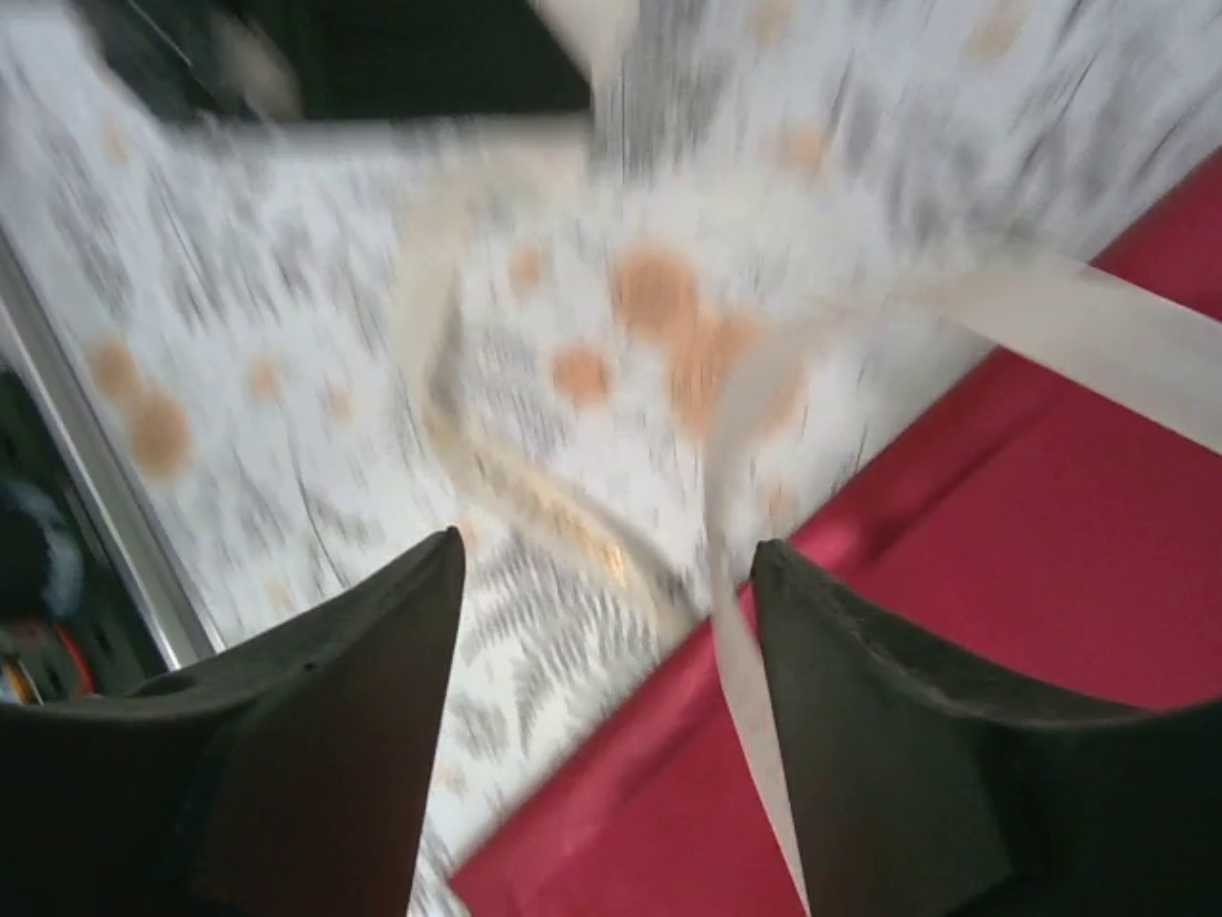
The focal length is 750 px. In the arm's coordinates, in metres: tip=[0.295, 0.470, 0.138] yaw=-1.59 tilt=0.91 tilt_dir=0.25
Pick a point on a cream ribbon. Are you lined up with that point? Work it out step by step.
Cream ribbon: pixel (1131, 344)
Where the gripper would land if lowered straight down: (721, 510)
Error right in the image: about 0.120 m
Error up in the image: about 0.050 m
Image right, in the arm's axes = (cos(yaw), sin(yaw)) = (cos(-1.59), sin(-1.59)) = (-0.019, -1.000)
Image up, in the arm's axes = (-sin(yaw), cos(yaw)) = (1.000, -0.019)
Move = error right * image right + error up * image up = 0.120 * (-0.019, -1.000) + 0.050 * (1.000, -0.019) = (0.048, -0.121) m
Goal = tip + move = (0.295, 0.470) + (0.048, -0.121) = (0.343, 0.349) m
Distance to move = sqrt(0.048^2 + (-0.121)^2) = 0.130 m
Lined up (within 0.02 m)? 0.130 >= 0.02, so no
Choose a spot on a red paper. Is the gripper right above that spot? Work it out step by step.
Red paper: pixel (1037, 524)
Where the gripper would land if lowered straight down: (721, 510)
Error right in the image: about 0.097 m
Error up in the image: about -0.002 m
Image right, in the arm's axes = (cos(yaw), sin(yaw)) = (cos(-1.59), sin(-1.59)) = (-0.019, -1.000)
Image up, in the arm's axes = (-sin(yaw), cos(yaw)) = (1.000, -0.019)
Move = error right * image right + error up * image up = 0.097 * (-0.019, -1.000) + (-0.002) * (1.000, -0.019) = (-0.004, -0.097) m
Goal = tip + move = (0.295, 0.470) + (-0.004, -0.097) = (0.291, 0.373) m
Distance to move = sqrt((-0.004)^2 + (-0.097)^2) = 0.097 m
Lined up (within 0.02 m)? 0.097 >= 0.02, so no
